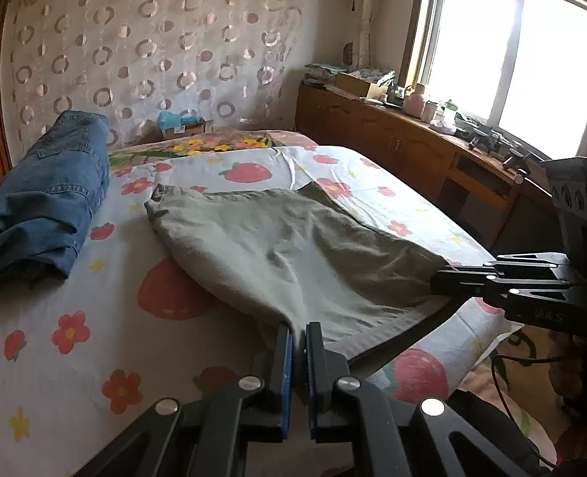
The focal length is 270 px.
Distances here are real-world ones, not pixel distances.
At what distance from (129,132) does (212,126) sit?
0.657 m

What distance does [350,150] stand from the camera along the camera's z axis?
57.7 centimetres

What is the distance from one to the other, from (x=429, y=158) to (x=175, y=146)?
4.356 ft

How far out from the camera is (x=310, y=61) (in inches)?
77.18

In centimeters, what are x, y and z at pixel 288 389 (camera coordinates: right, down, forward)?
(-0.2, 4.7, 7.5)

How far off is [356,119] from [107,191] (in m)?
1.675

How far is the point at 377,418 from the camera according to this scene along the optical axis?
0.184 ft

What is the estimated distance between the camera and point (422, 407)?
0.189 feet

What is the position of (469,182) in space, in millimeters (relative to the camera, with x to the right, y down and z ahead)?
(862, -293, 1106)

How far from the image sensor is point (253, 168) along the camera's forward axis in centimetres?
43.3

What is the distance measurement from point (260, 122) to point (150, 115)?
89.4 cm

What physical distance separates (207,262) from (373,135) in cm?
165.4

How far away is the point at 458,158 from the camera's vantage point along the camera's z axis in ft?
3.714

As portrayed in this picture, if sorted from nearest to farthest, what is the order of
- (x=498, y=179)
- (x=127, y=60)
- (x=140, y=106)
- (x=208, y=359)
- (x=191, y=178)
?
(x=208, y=359) → (x=191, y=178) → (x=498, y=179) → (x=127, y=60) → (x=140, y=106)

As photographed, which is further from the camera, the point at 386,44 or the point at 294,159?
the point at 386,44

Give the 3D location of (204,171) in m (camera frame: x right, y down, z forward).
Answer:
(-0.142, -0.110, 0.408)

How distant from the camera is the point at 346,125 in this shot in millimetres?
1758

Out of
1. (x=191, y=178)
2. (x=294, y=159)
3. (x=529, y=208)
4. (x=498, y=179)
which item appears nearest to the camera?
(x=191, y=178)

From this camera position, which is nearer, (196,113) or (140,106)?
(140,106)

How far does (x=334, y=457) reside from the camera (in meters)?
0.129

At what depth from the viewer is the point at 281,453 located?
0.127m

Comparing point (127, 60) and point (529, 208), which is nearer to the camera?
point (529, 208)

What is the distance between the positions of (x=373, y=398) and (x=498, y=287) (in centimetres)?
12.8
